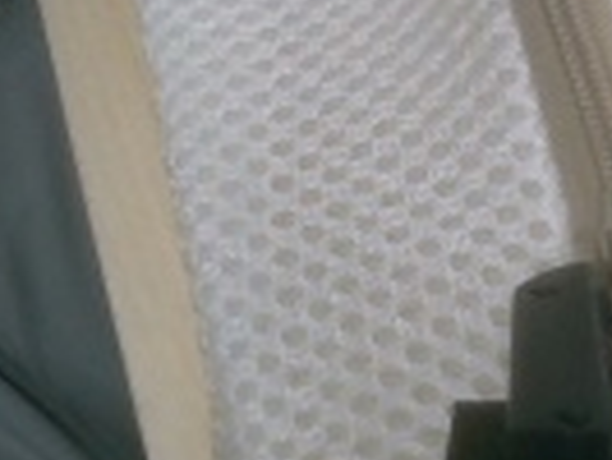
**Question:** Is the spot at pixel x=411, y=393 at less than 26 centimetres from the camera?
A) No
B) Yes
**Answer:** B)

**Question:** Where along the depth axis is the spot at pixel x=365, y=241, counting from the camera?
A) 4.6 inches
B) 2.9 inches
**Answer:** A)

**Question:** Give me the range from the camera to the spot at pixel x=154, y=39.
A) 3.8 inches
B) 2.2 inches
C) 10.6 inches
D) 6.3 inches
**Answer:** D)

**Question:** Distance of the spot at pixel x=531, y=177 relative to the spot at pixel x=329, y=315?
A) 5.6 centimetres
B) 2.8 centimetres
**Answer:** B)

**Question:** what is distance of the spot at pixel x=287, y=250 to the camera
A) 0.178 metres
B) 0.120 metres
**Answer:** B)

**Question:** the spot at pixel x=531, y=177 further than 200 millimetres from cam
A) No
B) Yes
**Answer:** A)

